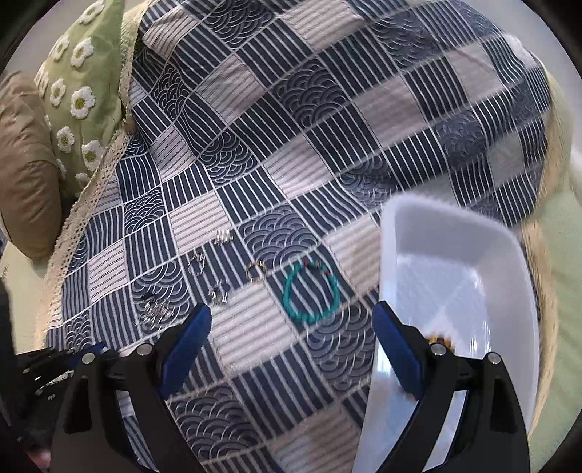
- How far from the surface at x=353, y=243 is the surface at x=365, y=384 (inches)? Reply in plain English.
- It's about 6.0 in.
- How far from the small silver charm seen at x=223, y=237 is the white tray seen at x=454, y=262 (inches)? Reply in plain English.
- It's about 11.6 in.
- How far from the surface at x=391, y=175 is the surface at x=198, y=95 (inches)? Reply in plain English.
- It's about 11.3 in.
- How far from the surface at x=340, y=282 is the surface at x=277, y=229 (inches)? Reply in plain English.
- It's about 3.7 in.
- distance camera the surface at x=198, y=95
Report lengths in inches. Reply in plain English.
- It's roughly 9.5 in from the lens.
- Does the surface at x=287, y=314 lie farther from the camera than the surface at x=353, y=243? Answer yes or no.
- No
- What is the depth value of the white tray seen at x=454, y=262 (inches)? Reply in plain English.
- The white tray seen at x=454, y=262 sits about 9.1 in away.
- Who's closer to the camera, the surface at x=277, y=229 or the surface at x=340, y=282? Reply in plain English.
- The surface at x=340, y=282.
